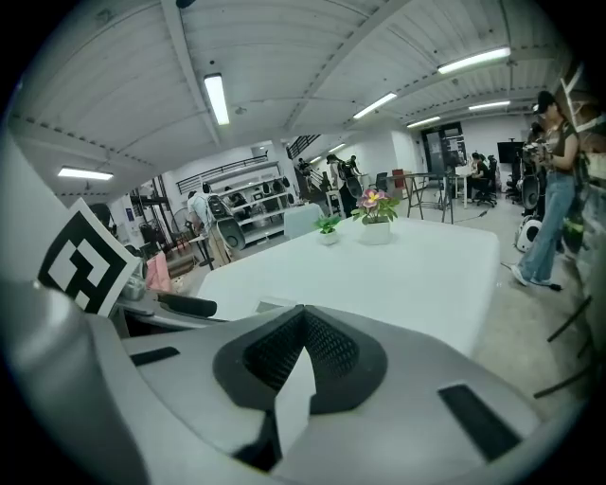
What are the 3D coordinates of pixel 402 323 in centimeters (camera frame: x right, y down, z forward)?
(13.7, 12.2, 16.2)

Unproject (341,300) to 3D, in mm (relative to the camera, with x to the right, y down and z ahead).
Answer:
(62, 112, 238)

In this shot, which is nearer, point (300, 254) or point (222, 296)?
point (222, 296)

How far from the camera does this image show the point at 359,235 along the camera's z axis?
1.553 feet

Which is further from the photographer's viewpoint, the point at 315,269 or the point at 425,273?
the point at 315,269

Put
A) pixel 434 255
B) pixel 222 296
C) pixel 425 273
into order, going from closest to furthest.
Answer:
pixel 425 273 → pixel 434 255 → pixel 222 296

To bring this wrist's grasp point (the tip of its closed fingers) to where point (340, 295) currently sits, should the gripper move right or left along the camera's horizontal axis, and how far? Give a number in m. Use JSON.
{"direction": "right", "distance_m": 0.071}

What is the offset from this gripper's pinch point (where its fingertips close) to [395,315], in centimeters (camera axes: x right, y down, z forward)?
(14.0, 6.4, 7.1)

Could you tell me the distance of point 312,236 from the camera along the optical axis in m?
0.58

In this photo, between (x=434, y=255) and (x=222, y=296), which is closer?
(x=434, y=255)

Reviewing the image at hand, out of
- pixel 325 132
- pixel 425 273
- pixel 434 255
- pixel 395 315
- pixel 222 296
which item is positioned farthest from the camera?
pixel 325 132

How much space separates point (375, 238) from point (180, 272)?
14.434ft

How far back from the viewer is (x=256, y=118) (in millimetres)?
2691

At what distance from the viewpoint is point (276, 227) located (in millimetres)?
3811

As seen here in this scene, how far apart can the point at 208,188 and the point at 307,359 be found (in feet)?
12.05

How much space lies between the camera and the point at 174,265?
2.94 m

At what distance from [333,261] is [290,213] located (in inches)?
84.83

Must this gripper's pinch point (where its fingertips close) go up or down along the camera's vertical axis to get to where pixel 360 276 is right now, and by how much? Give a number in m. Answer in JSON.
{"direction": "down", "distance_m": 0.028}

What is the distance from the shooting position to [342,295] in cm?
25.0

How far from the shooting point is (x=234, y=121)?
98.12 inches

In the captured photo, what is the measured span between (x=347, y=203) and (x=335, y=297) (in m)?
3.11

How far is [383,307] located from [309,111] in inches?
164.45

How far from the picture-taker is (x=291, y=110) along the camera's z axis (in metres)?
2.73

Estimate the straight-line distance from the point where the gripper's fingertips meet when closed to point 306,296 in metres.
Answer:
0.17

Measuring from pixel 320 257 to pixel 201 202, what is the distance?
77.45 inches

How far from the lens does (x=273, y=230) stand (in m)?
3.64

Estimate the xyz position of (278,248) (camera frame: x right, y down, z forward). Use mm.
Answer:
(-108, 44, 560)
